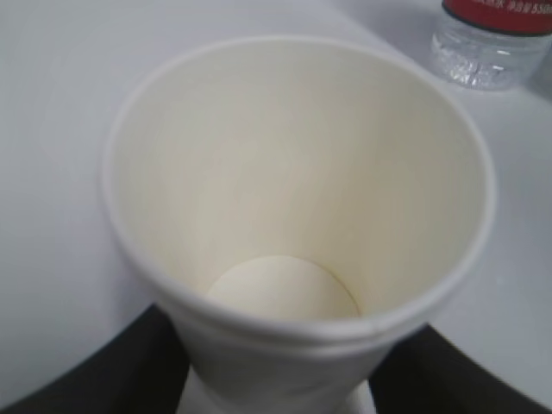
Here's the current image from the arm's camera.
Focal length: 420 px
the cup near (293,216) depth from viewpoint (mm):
136
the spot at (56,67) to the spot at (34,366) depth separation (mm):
114
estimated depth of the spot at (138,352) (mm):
82
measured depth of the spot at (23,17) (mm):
282
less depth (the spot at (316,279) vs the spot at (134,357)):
spot at (134,357)
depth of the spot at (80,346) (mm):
134
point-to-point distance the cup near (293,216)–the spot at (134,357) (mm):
69
